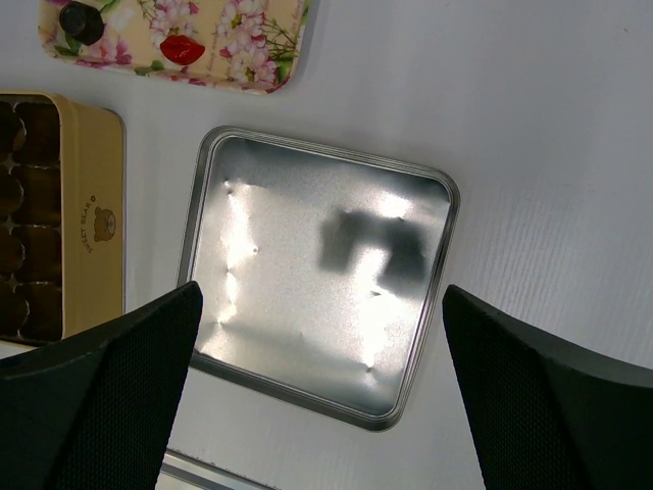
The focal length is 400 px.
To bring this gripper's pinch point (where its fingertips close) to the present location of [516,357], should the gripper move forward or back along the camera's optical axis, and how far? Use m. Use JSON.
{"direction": "back", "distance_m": 0.057}

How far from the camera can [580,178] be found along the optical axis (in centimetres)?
24.2

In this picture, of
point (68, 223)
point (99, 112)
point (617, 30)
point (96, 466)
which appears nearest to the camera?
point (96, 466)

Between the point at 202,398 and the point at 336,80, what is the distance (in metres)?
0.265

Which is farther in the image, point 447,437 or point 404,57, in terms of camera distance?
point 447,437

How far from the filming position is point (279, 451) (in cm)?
31.1

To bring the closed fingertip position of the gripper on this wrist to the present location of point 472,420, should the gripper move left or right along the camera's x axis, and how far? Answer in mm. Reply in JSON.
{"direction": "right", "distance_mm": 46}

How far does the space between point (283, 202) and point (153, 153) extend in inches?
4.45

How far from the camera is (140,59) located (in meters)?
0.300

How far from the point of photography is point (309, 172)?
28.0 centimetres

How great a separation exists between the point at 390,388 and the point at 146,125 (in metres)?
0.270

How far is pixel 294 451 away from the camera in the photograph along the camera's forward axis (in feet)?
1.009

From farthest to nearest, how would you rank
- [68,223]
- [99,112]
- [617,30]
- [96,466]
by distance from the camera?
1. [99,112]
2. [68,223]
3. [617,30]
4. [96,466]

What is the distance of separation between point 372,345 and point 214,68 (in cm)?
22.9

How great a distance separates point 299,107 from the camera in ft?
0.912

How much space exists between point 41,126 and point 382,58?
239mm

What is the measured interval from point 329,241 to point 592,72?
191mm

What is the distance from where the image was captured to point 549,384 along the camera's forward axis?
3.11 inches

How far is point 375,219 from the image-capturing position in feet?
0.897

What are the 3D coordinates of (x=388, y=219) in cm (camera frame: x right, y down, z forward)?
(4.1, -1.6, 27.1)

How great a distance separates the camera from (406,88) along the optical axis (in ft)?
0.853

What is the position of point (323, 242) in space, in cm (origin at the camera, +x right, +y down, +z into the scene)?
(-0.3, -0.1, 28.4)

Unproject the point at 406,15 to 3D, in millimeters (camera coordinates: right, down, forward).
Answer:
(51, -147, 255)

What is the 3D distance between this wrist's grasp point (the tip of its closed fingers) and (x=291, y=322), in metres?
0.154

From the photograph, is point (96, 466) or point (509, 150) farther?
point (509, 150)

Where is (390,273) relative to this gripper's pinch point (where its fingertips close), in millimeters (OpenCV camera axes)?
(46, 2, 126)

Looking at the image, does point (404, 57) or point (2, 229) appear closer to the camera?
point (404, 57)
